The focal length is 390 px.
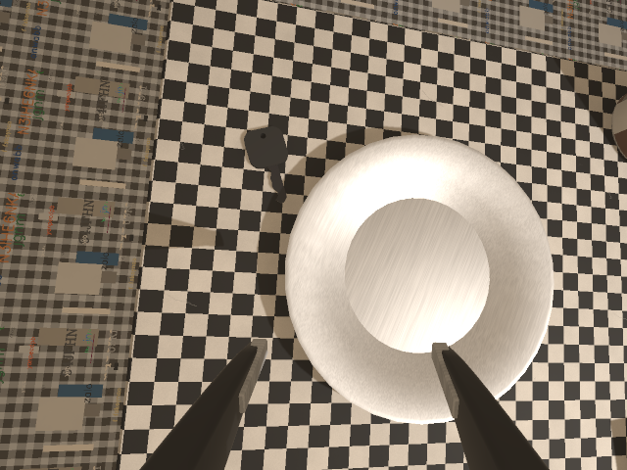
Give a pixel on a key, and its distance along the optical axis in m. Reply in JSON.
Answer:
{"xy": [268, 155], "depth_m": 0.280}

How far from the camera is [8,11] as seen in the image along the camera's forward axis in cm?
107.6

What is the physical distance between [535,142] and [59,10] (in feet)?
4.143

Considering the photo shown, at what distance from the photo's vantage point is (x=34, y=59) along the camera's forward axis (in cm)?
107.1

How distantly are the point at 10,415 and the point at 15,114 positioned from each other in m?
0.731

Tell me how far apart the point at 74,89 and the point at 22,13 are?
23.5cm

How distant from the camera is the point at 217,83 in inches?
11.18

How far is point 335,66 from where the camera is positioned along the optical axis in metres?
0.297

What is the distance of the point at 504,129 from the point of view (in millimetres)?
310

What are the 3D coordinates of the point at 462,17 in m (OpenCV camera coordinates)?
(0.497, -0.720, 1.254)

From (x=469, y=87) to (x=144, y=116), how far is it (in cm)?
99.0

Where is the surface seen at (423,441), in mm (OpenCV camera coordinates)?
(80, 149, 275)

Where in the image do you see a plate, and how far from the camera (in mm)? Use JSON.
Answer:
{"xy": [417, 274], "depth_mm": 284}

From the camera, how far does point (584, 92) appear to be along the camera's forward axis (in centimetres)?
32.5

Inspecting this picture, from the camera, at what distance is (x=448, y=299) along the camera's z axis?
285mm

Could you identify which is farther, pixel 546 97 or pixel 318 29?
pixel 546 97

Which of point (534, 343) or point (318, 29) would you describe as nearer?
point (534, 343)

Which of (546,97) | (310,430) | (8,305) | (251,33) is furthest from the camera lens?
(8,305)

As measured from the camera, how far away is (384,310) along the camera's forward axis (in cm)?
27.8
